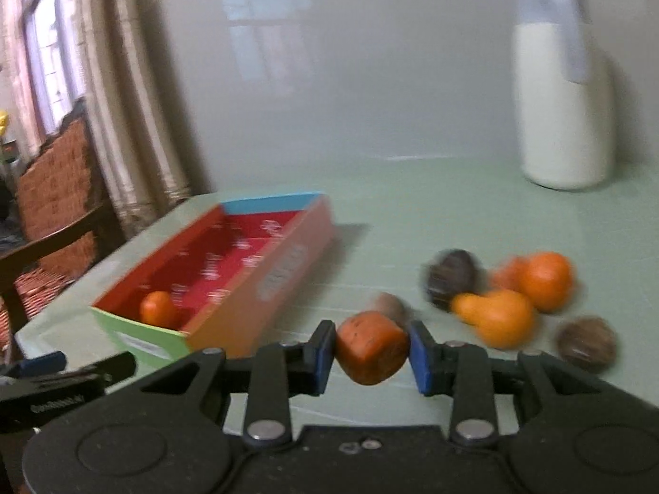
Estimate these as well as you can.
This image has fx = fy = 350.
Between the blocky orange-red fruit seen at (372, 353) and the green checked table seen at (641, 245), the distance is 30 centimeters.
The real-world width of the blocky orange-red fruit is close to 3 centimeters.
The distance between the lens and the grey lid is 30 centimeters.
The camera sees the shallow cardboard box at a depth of 33 centimeters.
